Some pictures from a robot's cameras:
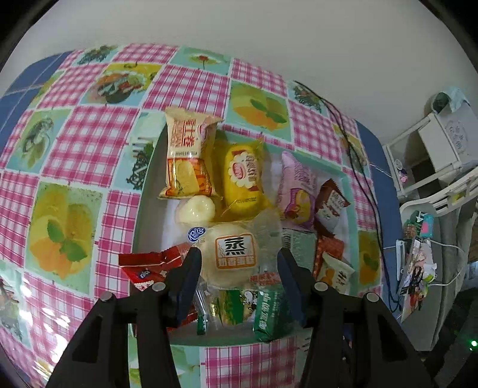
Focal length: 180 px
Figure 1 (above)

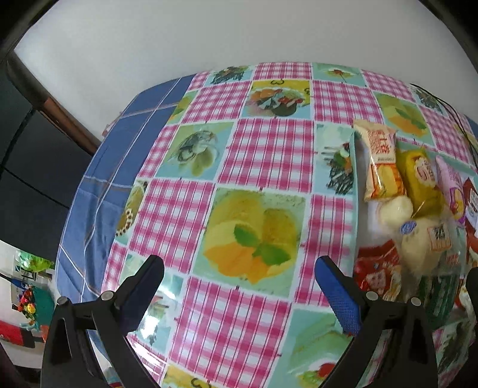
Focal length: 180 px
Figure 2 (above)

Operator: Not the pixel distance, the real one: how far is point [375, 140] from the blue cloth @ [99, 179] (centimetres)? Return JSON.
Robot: {"answer_cm": 52.8}
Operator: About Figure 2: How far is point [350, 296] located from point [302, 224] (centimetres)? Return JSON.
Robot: {"answer_cm": 13.1}
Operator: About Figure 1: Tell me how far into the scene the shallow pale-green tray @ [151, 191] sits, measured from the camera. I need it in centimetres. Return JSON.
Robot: {"answer_cm": 16.9}
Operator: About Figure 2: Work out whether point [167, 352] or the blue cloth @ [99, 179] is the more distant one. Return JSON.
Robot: {"answer": "blue cloth @ [99, 179]"}
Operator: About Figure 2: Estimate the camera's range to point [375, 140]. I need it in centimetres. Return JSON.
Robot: {"answer_cm": 15.2}
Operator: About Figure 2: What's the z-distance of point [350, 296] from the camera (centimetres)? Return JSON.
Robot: {"answer_cm": 6.5}
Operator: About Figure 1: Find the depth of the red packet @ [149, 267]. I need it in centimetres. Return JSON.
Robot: {"answer_cm": 12.6}
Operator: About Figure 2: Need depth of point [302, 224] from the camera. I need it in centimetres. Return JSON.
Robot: {"answer_cm": 19.3}
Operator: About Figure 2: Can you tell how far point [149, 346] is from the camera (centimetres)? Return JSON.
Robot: {"answer_cm": 17.2}
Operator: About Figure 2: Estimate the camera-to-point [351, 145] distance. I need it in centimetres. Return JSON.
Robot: {"answer_cm": 19.0}
